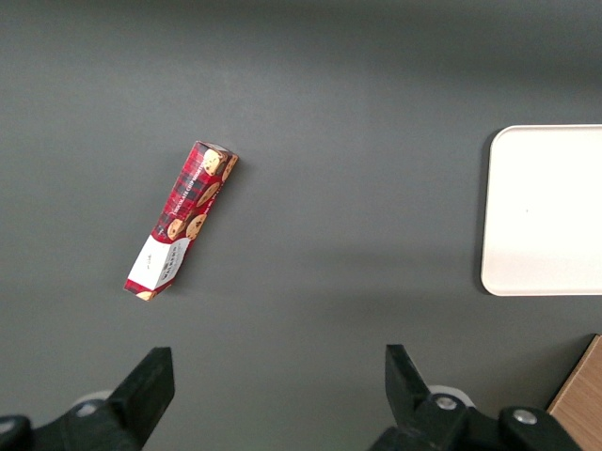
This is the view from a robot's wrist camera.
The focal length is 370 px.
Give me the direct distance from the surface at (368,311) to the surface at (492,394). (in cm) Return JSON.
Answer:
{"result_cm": 26.0}
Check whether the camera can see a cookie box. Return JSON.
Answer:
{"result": true}
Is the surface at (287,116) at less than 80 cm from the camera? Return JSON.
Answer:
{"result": true}
